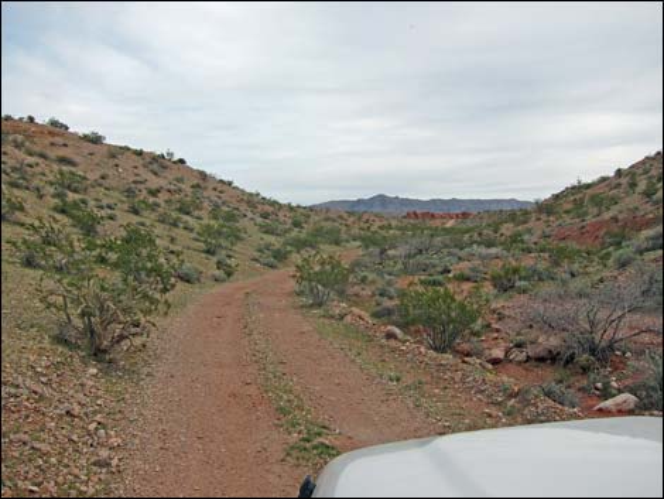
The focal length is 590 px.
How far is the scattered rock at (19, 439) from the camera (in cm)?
589.5
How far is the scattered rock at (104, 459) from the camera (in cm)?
576.0
